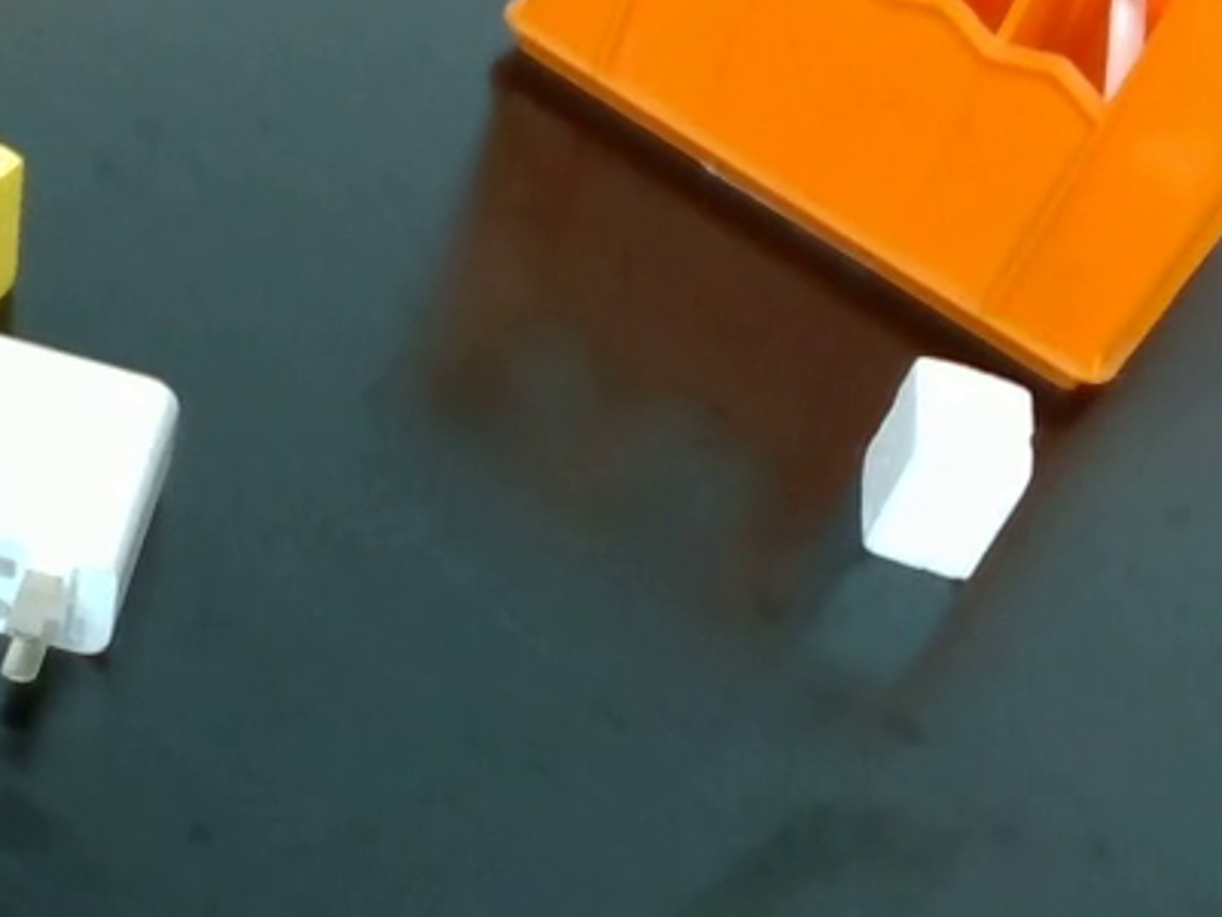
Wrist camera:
<question>Sweeping your eyes across this photo in one direction, from which side, right or left, should you start so that the white charger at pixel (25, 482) is seen before the white block at pixel (946, 473)?</question>
<answer>Left</answer>
<question>Which way does the white charger travel if it's shoved inward, toward the photo's middle, left or right?</question>
<answer>Right</answer>
<question>One statement says the white block at pixel (946, 473) is right of the image centre; another says it is left. Which should be rejected, the second or the first?</question>
<answer>The second</answer>
